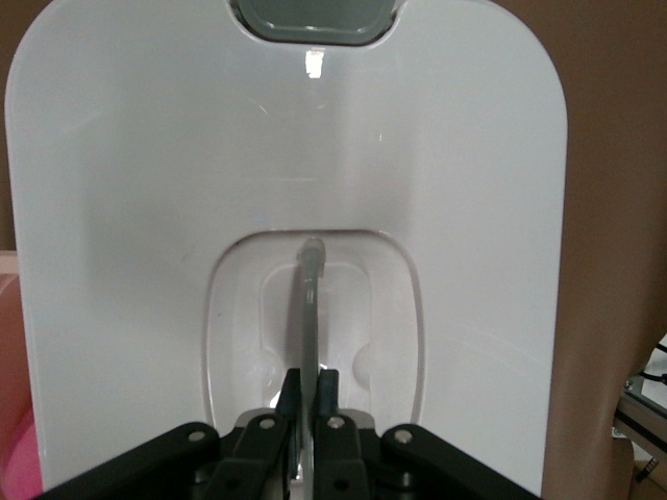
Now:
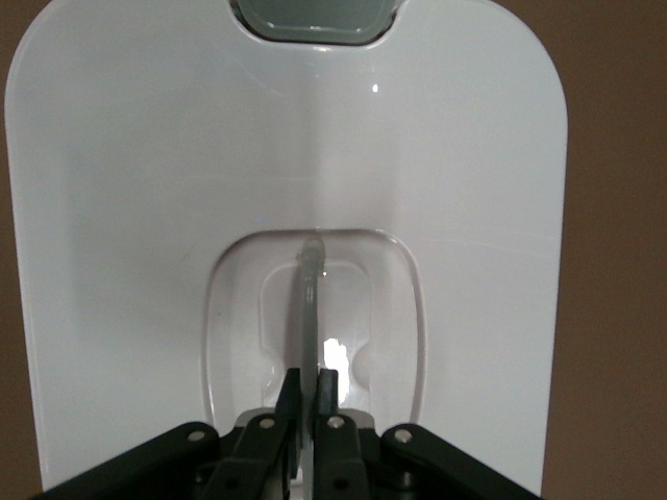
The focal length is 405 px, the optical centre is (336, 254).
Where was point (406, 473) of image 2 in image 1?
on the gripper
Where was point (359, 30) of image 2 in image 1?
moved
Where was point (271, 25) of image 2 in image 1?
moved
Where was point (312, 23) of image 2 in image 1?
moved
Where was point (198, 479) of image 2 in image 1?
on the gripper
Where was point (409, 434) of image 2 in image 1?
on the gripper
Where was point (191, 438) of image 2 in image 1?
on the gripper
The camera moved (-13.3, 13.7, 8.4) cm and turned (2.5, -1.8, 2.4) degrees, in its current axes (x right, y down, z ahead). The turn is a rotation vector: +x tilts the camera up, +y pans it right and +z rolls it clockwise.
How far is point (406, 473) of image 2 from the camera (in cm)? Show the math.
Same point in image 1: it moves with the camera, so can't triangulate
Depth ≈ 10.4 cm
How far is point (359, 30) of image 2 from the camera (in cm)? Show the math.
Same point in image 1: it moved, so can't triangulate
Depth ≈ 17.0 cm
